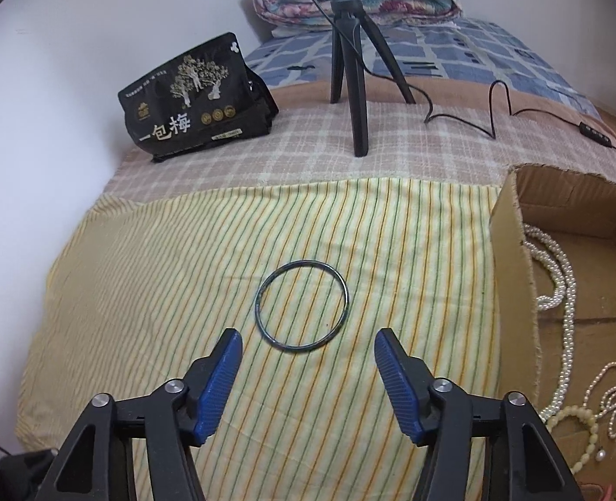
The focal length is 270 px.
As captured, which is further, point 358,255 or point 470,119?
point 470,119

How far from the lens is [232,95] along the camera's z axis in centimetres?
29.3

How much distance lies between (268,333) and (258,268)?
5.6cm

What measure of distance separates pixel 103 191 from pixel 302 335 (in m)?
0.504

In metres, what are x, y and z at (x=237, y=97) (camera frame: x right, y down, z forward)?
(-0.089, -0.195, 0.295)

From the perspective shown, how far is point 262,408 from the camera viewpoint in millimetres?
156

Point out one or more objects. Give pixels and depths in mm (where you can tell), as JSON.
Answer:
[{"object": "black snack bag", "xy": [192, 99], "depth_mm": 306}, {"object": "dark bangle", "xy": [301, 310]}, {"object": "ring-light tripod", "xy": [353, 73]}, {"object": "cardboard box", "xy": [576, 217]}]

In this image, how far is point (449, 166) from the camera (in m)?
0.227

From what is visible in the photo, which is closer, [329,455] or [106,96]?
[329,455]

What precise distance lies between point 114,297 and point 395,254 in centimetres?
29.5

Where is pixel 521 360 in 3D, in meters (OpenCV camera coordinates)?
(0.106, 0.053, 0.094)

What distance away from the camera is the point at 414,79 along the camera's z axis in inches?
13.24

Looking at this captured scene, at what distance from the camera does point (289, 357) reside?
17.1 centimetres

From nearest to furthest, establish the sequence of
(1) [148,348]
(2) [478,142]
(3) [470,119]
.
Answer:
(1) [148,348] < (2) [478,142] < (3) [470,119]

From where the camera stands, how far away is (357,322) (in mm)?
173

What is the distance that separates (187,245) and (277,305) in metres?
0.126

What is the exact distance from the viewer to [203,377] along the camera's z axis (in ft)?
0.246

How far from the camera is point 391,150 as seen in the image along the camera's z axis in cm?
25.8
